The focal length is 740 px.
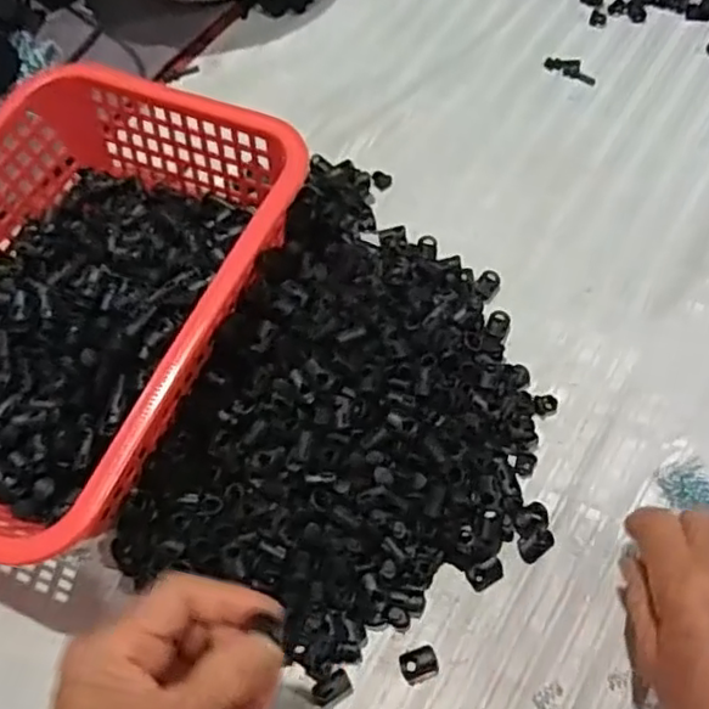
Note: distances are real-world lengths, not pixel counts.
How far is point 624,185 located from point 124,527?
0.41m

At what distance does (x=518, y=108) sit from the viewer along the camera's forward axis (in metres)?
0.59

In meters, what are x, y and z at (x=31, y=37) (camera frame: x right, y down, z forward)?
(-0.277, -0.272, 0.669)

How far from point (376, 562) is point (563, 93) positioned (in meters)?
0.40

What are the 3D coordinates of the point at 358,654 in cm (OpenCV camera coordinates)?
(0.3, 16.2, 39.2)

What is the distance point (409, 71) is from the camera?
62.0 cm

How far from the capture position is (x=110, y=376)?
45.7 centimetres

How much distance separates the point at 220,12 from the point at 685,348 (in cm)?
47.7

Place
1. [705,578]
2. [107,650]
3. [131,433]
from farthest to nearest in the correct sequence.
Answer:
[131,433]
[705,578]
[107,650]

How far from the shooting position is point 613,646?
0.38 meters

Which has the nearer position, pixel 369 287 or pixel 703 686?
pixel 703 686

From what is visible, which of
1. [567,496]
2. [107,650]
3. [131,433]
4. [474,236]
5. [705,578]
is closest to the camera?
[107,650]

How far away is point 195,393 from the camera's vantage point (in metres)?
0.46

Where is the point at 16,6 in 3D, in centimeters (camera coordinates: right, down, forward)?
(-28.5, -29.3, 66.1)

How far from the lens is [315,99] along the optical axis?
0.60 meters

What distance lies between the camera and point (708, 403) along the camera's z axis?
443 millimetres

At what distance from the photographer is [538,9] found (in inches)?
25.31

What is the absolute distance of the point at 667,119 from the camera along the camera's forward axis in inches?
22.35

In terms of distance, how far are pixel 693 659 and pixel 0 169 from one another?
0.50 metres

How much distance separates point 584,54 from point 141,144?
359 mm

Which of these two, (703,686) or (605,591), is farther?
(605,591)

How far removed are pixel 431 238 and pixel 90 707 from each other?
0.36 meters

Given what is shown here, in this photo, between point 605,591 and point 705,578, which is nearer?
point 705,578
